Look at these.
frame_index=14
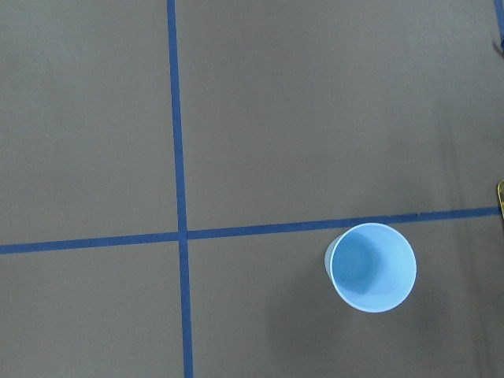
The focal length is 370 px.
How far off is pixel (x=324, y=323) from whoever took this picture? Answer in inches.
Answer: About 15.8 in
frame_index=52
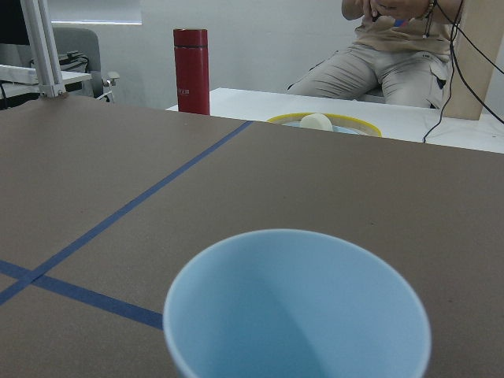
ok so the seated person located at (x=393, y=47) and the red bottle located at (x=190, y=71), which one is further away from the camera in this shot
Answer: The seated person
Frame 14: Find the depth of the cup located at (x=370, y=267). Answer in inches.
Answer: About 15.8 in
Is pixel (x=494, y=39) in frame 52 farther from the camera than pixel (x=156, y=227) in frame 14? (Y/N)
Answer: Y
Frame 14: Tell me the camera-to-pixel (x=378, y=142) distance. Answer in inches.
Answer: About 16.7 in
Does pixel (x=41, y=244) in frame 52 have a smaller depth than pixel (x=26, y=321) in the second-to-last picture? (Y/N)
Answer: Y
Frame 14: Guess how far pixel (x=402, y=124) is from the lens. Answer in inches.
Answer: About 16.8 in
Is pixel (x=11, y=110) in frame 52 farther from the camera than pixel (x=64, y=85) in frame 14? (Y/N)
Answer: Y
